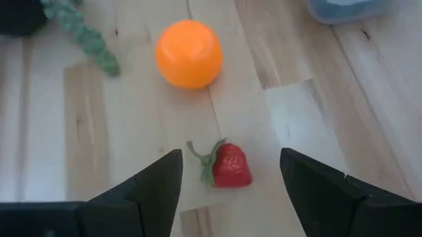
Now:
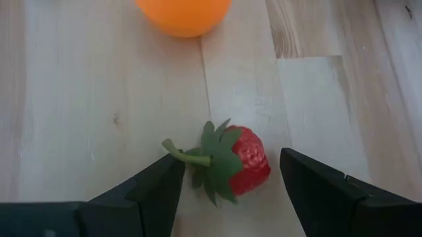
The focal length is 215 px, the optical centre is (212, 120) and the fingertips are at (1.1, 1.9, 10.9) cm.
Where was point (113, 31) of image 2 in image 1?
[152, 92]
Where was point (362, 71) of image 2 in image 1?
[331, 87]
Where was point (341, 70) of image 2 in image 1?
[313, 89]
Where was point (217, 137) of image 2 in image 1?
[216, 149]
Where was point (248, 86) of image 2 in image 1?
[245, 113]
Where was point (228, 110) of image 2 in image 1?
[233, 132]
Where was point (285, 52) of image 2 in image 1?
[269, 84]
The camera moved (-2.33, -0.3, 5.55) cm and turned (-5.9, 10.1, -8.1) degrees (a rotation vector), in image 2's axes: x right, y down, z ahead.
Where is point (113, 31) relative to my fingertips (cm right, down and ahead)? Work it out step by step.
Same point in image 1: (152, 92)
Lens distortion: small
Corrected for the turn = (152, 92) rotated by (5.9, -10.1, 8.1) degrees = (114, 55)
Shift in y = 55 - 31 = 24 px
Pixels from centre = 55 - 120 = -65 px
Depth = (focal length * move down - pixels from centre * move ahead) / shift = (215 * (-0.3) - (-65) * 5.55) / 24 = (-64.5 - (-360.75)) / 24 = 296.25 / 24 = 12.3 cm
Right of the camera = (x - centre x) * depth / focal length = (113 - 212) * 12.3 / 215 = -5.7 cm
Down from the camera = (y - centre y) * depth / focal length = (31 - 120) * 12.3 / 215 = -5.1 cm
Offset = (right, down, depth) - fingertips = (-5.7, -5.1, 12.3) - (1.1, 1.9, 10.9) = (-6.8, -7.0, 1.4) cm
Between the fingers? no
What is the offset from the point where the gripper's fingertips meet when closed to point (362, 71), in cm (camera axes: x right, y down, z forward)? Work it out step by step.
Same point in image 1: (331, 87)
Lens distortion: small
Corrected for the turn = (331, 87) rotated by (5.9, -10.1, 8.1) degrees = (292, 81)
Shift in x = 292 - 362 = -70 px
Pixels from centre = 292 - 212 = 80 px
Depth = (focal length * move right - pixels from centre * move ahead) / shift = (215 * (-2.33) - 80 * 5.55) / (-70) = (-500.95 - 444) / (-70) = -944.95 / (-70) = 13.5 cm
Right of the camera ~ 9.6 cm
Down from the camera ~ -3.1 cm
Offset = (right, down, depth) - fingertips = (9.6, -3.1, 13.5) - (1.1, 1.9, 10.9) = (8.5, -5.0, 2.6) cm
Between the fingers? no
